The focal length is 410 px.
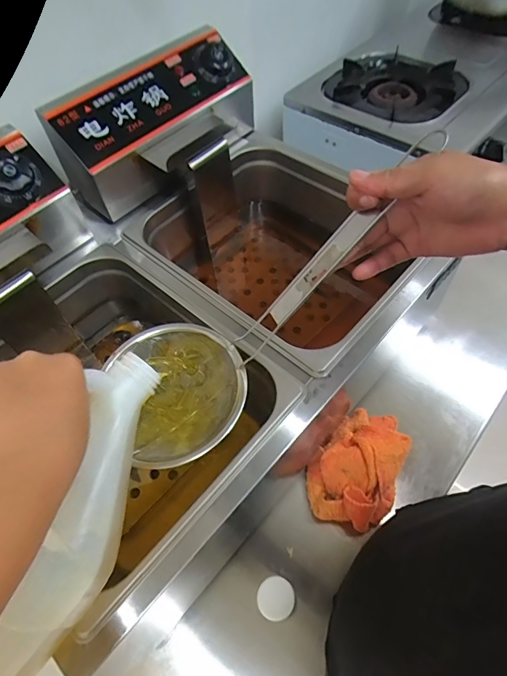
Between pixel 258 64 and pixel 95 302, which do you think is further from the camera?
pixel 258 64

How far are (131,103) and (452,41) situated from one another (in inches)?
33.33

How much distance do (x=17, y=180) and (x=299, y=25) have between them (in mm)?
795

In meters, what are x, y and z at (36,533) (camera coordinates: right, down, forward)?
(-0.099, 0.089, 0.187)

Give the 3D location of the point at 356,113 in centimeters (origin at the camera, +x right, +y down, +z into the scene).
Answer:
(18.4, -40.3, 73.6)

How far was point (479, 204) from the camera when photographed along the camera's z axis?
10.13 inches

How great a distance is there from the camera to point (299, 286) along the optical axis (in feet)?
1.123

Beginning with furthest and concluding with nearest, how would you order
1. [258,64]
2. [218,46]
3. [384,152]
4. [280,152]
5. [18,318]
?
[258,64], [384,152], [280,152], [218,46], [18,318]

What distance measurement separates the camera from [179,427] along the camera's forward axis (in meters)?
0.366

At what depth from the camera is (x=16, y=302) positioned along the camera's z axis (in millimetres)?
417

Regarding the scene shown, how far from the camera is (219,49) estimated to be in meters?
0.532

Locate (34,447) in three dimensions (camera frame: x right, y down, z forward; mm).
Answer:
(-107, 53, 201)

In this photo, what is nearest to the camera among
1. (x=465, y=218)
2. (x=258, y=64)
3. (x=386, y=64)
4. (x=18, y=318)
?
(x=465, y=218)

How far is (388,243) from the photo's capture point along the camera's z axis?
12.83 inches

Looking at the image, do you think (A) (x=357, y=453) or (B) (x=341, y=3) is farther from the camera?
(B) (x=341, y=3)

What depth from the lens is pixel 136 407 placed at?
0.300 m

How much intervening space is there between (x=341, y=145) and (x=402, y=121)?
0.363ft

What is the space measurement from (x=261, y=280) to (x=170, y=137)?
0.730 feet

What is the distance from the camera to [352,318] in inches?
21.75

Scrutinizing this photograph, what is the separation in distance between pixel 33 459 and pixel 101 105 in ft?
1.444

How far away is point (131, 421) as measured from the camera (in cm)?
29.8

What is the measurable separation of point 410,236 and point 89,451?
0.280m

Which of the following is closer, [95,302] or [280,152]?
[95,302]
